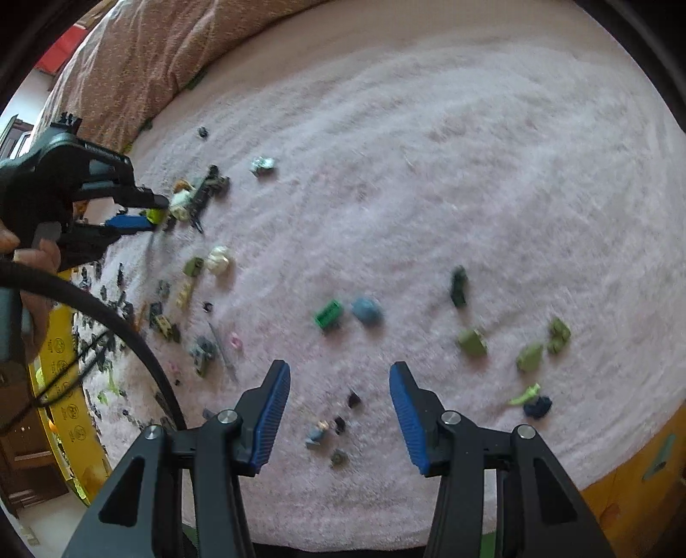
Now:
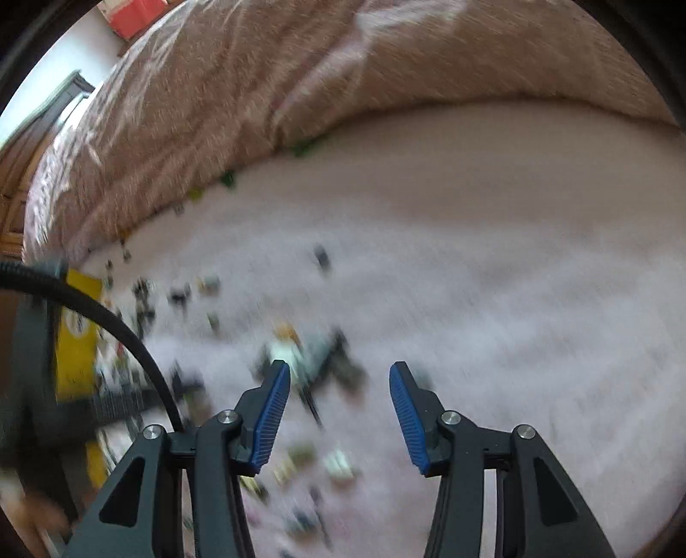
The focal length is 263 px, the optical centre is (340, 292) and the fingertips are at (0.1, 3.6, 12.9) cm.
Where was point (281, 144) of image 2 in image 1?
[178, 86]
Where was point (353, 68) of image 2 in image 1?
[210, 21]
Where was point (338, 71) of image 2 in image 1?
[202, 26]
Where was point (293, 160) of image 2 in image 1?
[188, 92]
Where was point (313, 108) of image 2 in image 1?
[192, 54]
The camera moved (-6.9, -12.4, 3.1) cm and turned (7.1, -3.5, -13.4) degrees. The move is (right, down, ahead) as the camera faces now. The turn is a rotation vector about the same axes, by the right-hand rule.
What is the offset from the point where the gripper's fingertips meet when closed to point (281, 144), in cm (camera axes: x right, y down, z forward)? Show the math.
In image 1: (178, 86)
Lens distortion: too large to triangulate
Estimated depth ≈ 20.1 cm
Right of the camera ≈ -5.2 cm
Down from the camera ≈ -13.1 cm
Offset = (right, down, depth) − fingertips = (-5.2, -13.1, 20.1) − (0.1, 3.6, 12.9) = (-5.3, -16.7, 7.2) cm
Would closing now pinch that exact spot? no
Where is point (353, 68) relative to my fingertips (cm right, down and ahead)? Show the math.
In image 1: (210, 21)
Lens distortion: too large to triangulate
Estimated depth ≈ 14.4 cm
Right of the camera ≈ 1.0 cm
Down from the camera ≈ -16.8 cm
Offset = (right, down, depth) − fingertips = (1.0, -16.8, 14.4) − (0.1, 3.6, 12.9) = (0.9, -20.4, 1.5) cm
Would closing now pinch that exact spot? no
